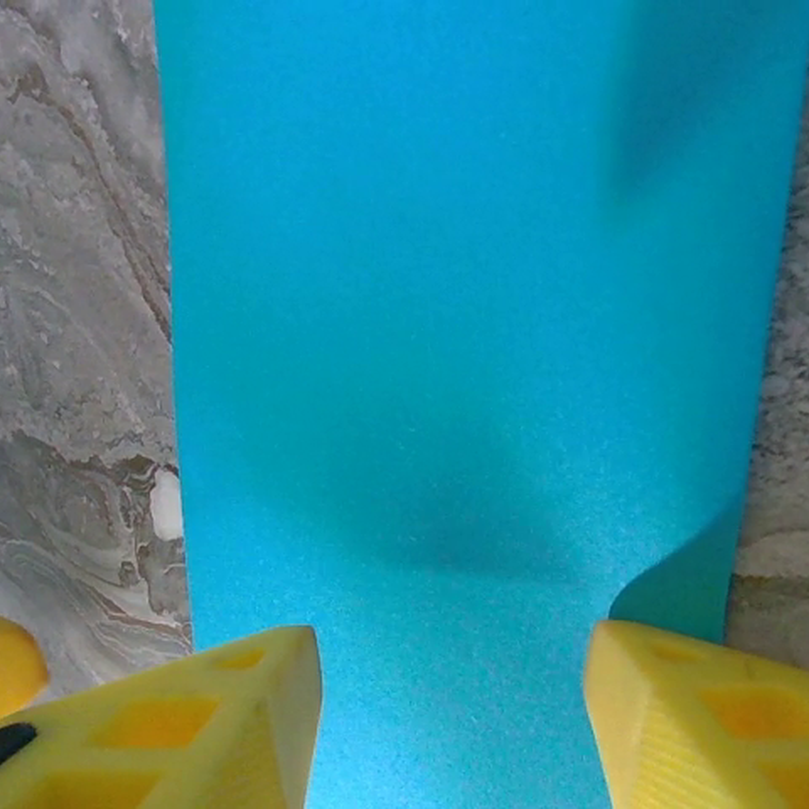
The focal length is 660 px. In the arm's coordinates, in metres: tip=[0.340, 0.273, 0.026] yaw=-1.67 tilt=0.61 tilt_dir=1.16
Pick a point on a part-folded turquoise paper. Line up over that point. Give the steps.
Part-folded turquoise paper: at (476, 228)
Where the gripper would land: (494, 622)
Error right in the picture ≈ -0.002 m
Error up in the picture ≈ 0.058 m
Picture right, in the arm's axes = (cos(yaw), sin(yaw)) = (cos(-1.67), sin(-1.67)) = (-0.099, -0.995)
Picture up, in the arm's axes = (-sin(yaw), cos(yaw)) = (0.995, -0.099)
Move = error right * picture right + error up * picture up = -0.002 * (-0.099, -0.995) + 0.058 * (0.995, -0.099) = (0.058, -0.004) m
Goal = tip + move = (0.340, 0.273) + (0.058, -0.004) = (0.398, 0.269) m
Length of the move = sqrt(0.058^2 + (-0.004)^2) = 0.058 m
Already lined up (within 0.02 m)? 0.058 >= 0.02, so no
